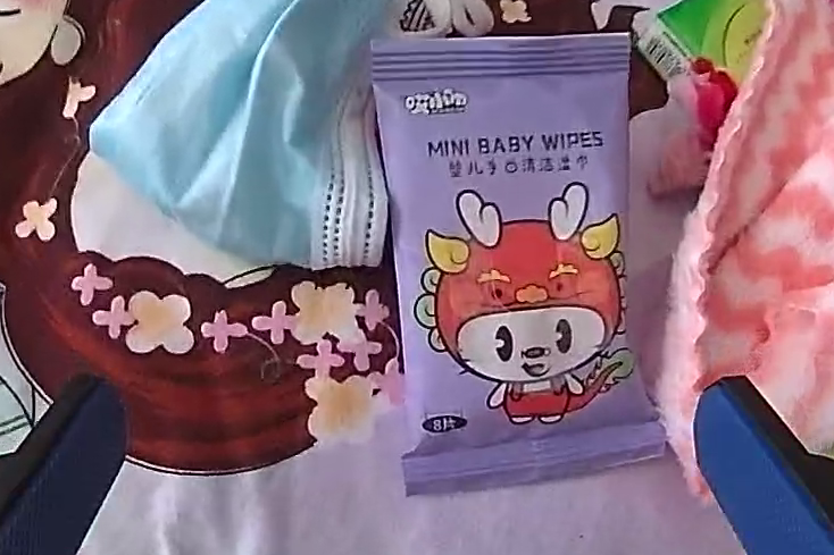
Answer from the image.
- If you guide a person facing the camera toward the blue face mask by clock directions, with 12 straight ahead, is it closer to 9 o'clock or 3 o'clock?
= 3 o'clock
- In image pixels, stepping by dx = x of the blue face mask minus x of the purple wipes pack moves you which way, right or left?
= left
